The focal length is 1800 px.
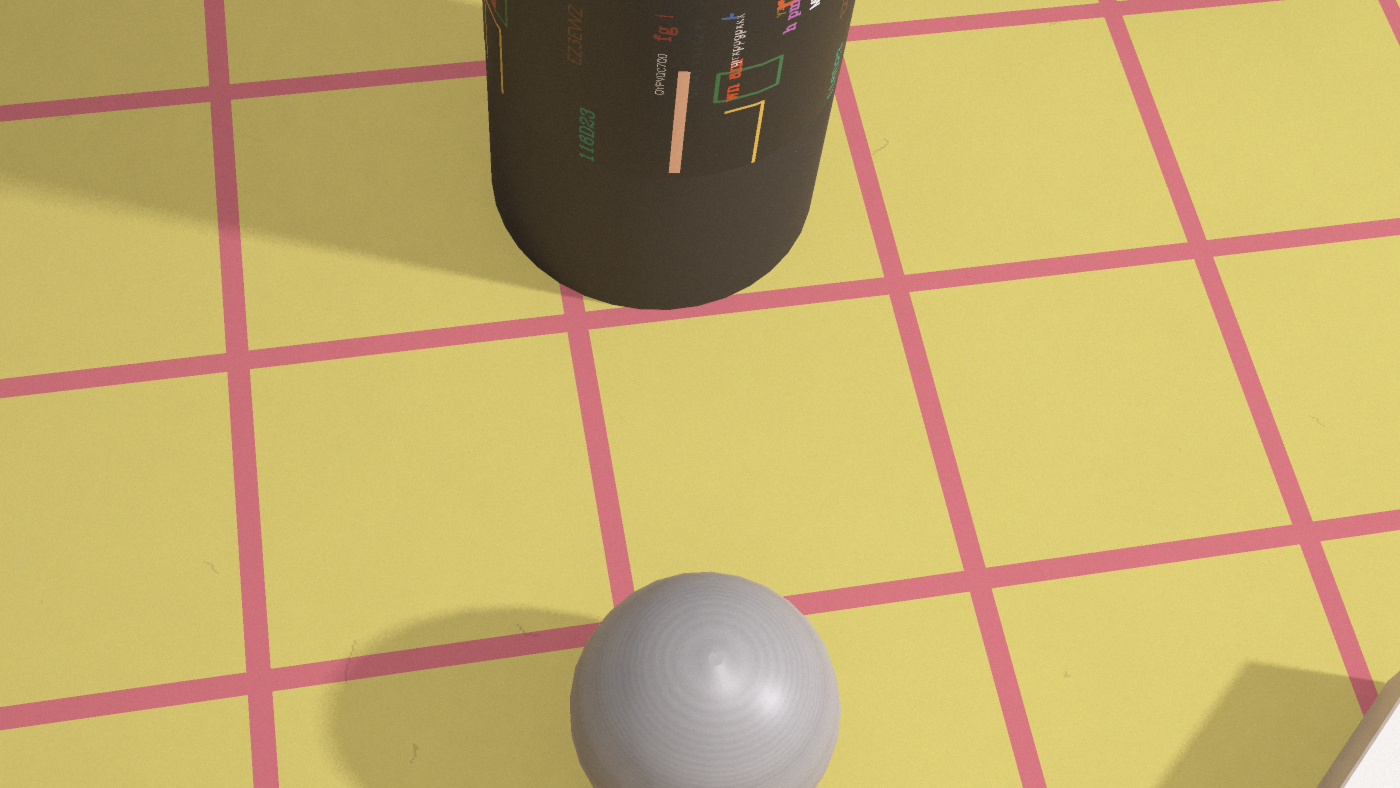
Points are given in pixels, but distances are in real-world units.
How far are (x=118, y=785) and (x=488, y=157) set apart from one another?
0.130m

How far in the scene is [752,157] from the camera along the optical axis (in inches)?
11.33

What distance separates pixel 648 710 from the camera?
0.247m

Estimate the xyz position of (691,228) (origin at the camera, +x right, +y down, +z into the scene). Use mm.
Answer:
(-1, -28, 300)

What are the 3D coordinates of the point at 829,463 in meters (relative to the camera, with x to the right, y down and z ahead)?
(0.022, 0.012, 0.309)

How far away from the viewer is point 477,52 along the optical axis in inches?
13.66

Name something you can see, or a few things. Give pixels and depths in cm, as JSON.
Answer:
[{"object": "ball", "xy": [704, 690], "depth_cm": 24.6}]

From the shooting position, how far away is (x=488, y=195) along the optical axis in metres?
0.331

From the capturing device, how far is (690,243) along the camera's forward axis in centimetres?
30.4

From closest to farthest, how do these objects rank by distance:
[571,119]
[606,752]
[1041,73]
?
[606,752]
[571,119]
[1041,73]

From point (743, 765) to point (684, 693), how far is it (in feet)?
0.042

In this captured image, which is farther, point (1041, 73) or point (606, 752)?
point (1041, 73)

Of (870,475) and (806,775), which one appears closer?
(806,775)

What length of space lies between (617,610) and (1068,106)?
5.95 inches

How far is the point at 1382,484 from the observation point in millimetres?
315

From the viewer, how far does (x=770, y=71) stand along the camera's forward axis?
0.270 m

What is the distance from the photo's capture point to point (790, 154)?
296 mm

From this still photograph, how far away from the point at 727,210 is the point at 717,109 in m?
0.029
